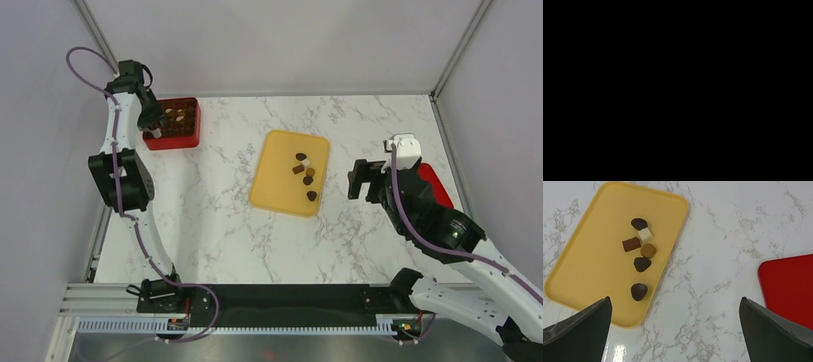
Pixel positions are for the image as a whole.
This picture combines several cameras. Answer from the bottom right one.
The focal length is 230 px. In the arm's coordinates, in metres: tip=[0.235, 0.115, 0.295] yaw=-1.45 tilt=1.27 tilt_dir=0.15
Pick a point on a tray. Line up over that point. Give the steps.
Tray: pixel (620, 298)
Where the gripper would land: (692, 347)
Offset right in the image ≈ -0.136 m
Offset up in the image ≈ 0.091 m
Image right, in the arm's axes = (cos(yaw), sin(yaw)) = (cos(-1.45), sin(-1.45)) = (0.121, -0.993)
Image up, in the arm's axes = (-sin(yaw), cos(yaw)) = (0.993, 0.121)
Move = offset right × image right + offset up × image up = -0.136 × (0.121, -0.993) + 0.091 × (0.993, 0.121) = (0.074, 0.146) m
Target = tip + move = (0.235, 0.115) + (0.074, 0.146) = (0.309, 0.261) m
Length of the move = √(0.074² + 0.146²) = 0.164 m
Already lined up (within 0.02 m)? 0.164 ≥ 0.02, so no
